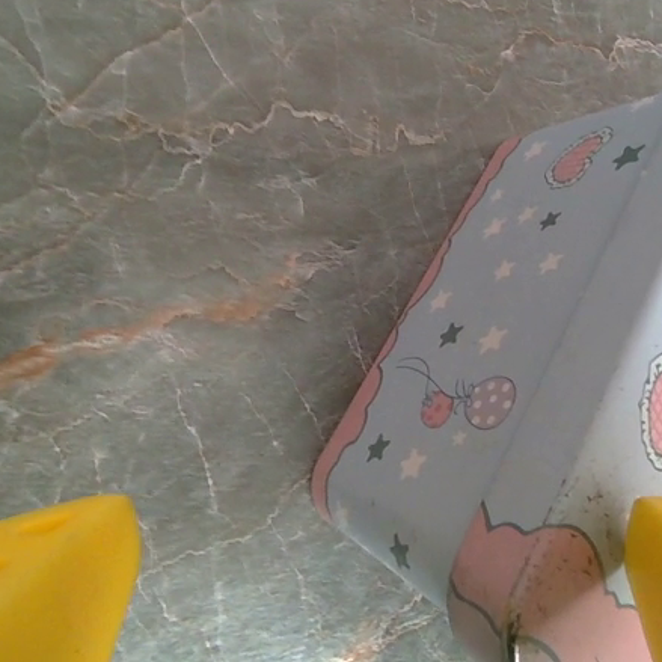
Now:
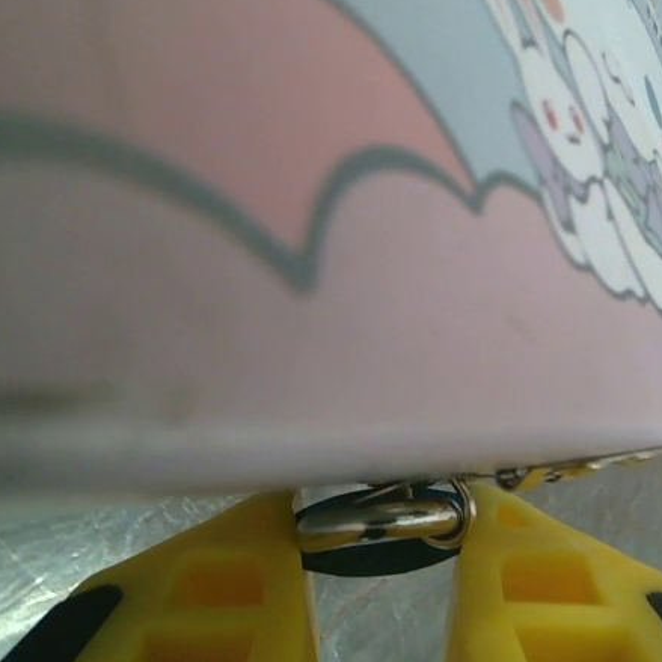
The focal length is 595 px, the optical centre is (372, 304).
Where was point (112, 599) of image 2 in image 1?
on the gripper
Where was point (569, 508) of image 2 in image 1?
out of view
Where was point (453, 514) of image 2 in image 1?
moved
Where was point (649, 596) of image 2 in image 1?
on the gripper
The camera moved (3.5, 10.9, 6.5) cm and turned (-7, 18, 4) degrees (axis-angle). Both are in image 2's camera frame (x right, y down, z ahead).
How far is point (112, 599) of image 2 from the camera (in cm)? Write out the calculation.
Match in image 1: it moves with the camera, so can't triangulate
Estimated depth ~ 6.2 cm
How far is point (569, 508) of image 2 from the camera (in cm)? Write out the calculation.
Match in image 1: out of view, so can't triangulate
Estimated depth ~ 32.5 cm
